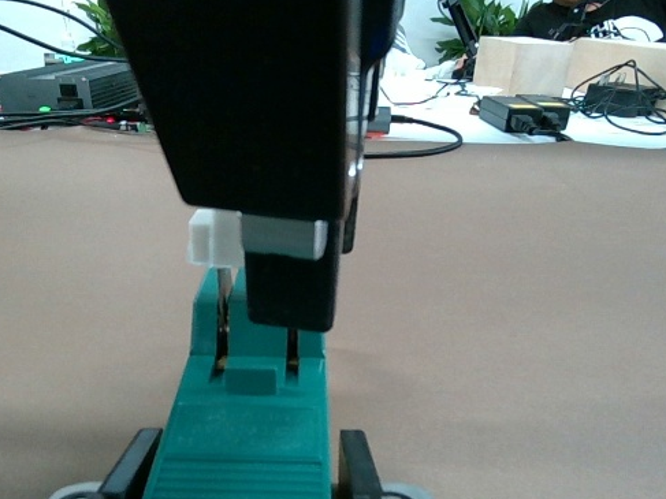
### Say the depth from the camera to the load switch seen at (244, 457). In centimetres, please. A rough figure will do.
13 centimetres.

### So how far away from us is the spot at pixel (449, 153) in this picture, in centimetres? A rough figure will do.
55 centimetres.

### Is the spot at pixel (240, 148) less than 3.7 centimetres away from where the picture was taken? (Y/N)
N.

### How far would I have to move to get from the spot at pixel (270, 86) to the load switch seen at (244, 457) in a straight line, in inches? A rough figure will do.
3 inches.

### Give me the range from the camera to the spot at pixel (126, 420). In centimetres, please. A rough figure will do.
18 centimetres.

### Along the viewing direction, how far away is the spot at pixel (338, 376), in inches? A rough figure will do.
8 inches.

